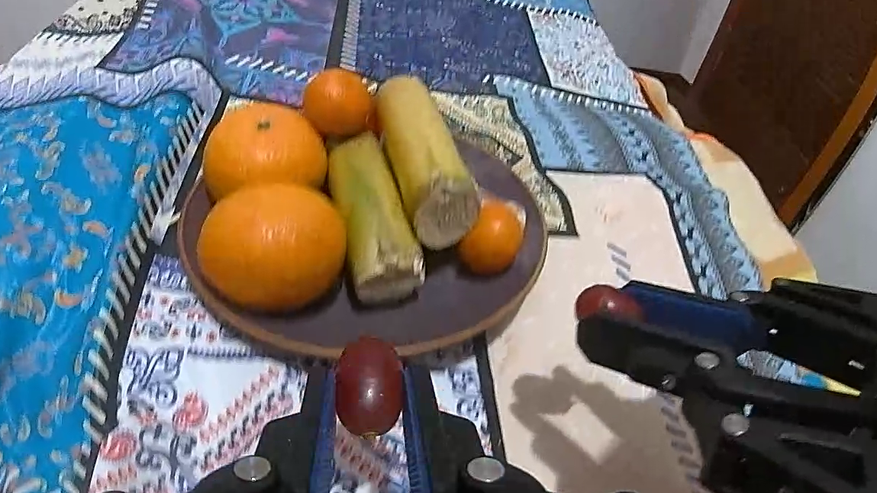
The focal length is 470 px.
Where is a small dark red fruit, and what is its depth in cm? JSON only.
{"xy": [369, 368], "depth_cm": 12.3}
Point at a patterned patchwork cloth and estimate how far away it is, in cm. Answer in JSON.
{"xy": [20, 352], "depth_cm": 17.4}
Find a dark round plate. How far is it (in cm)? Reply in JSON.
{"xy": [457, 303], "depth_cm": 21.4}
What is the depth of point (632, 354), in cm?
12.3
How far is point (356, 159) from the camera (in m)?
0.240
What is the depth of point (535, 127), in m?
0.362
